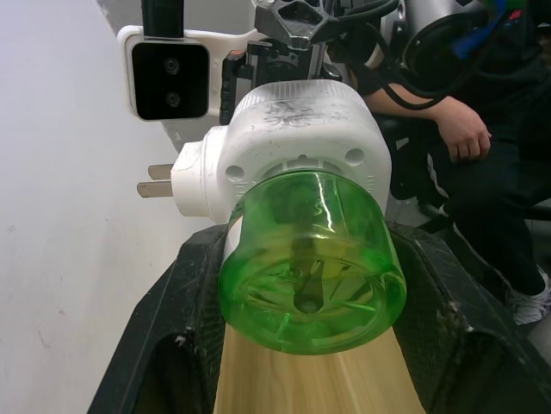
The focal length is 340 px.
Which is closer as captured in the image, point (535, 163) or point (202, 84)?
point (202, 84)

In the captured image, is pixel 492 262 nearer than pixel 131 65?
No

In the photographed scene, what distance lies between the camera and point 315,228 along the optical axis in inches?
2.69

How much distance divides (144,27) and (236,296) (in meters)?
0.152

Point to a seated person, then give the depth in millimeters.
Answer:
[482, 129], 780 millimeters

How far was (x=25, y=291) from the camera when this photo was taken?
25.8 cm

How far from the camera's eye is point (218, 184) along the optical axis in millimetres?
108

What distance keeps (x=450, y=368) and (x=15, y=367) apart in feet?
0.930

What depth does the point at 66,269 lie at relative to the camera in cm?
30.9

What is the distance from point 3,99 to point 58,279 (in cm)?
17.5

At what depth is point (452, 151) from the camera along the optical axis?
825mm

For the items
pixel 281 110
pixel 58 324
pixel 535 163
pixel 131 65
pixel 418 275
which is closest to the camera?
pixel 418 275

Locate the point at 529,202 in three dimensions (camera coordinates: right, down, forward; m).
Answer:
(0.642, -0.009, 0.840)

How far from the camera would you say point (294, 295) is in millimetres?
74

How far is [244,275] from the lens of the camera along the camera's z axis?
71 millimetres

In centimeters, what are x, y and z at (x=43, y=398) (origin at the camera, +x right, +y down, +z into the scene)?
(-16.9, 14.0, 24.2)

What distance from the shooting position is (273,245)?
68mm

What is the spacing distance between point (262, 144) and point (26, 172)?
0.308 metres
